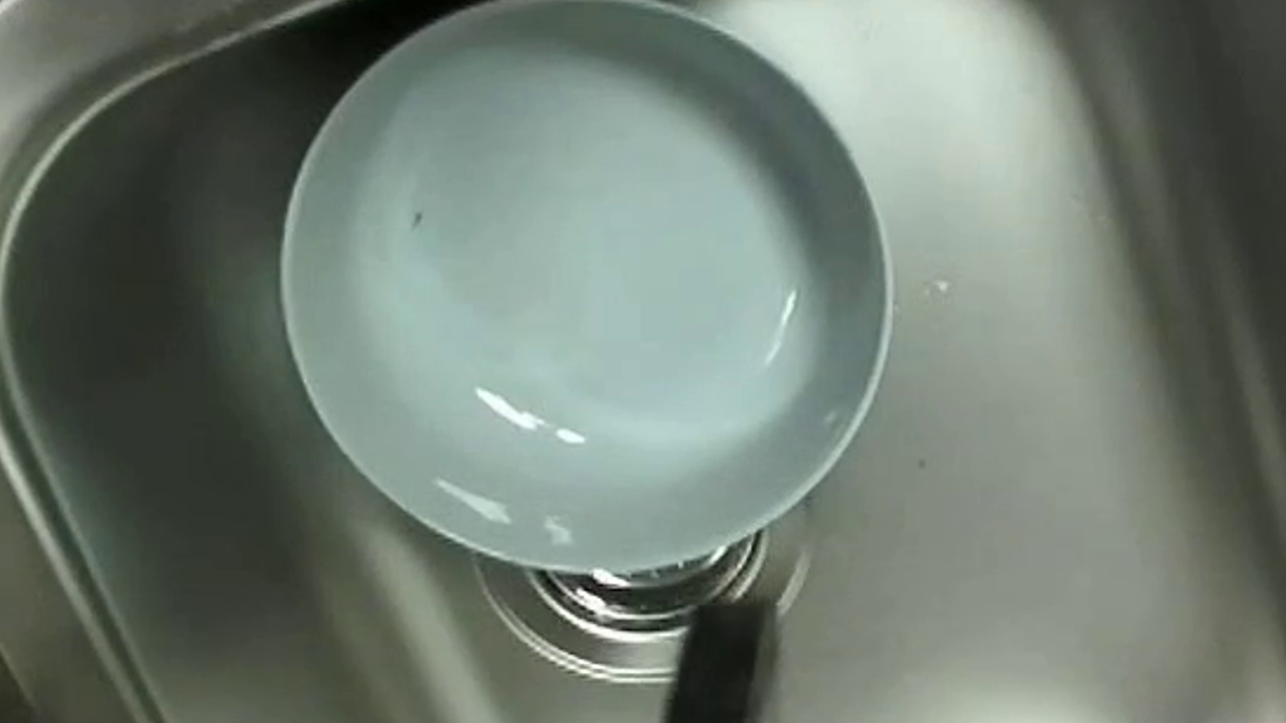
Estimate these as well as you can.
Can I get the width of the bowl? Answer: Approx. 18.4 cm
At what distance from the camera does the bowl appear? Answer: Approx. 55.9 cm
